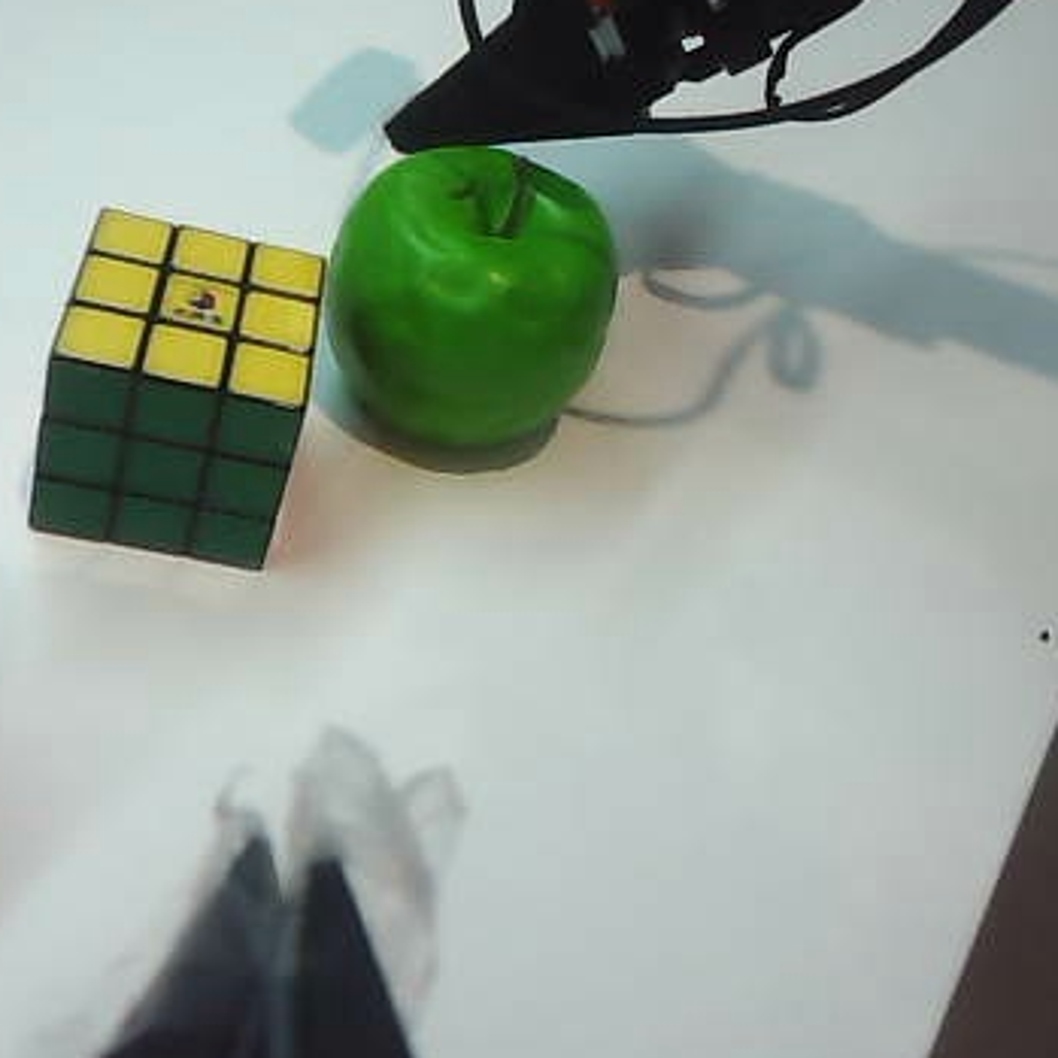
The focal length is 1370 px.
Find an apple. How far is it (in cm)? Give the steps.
Location: (474, 277)
Edges: (420, 442), (514, 157)
Size in pixels = sqrt((514 - 420)^2 + (442 - 157)^2) = 300 px
True size ≈ 8.2 cm
Depth = focal length * true size / size in pixels = 1370 * 8.2 / 300 = 37.4 cm
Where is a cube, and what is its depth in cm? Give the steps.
Location: (186, 344)
Edges: (145, 546), (208, 230)
Size in pixels = sqrt((208 - 145)^2 + (546 - 230)^2) = 322 px
True size ≈ 7.8 cm
Depth = focal length * true size / size in pixels = 1370 * 7.8 / 322 = 33.2 cm
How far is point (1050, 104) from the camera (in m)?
0.681
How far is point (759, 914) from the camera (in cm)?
30.4
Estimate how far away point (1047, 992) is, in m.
1.143
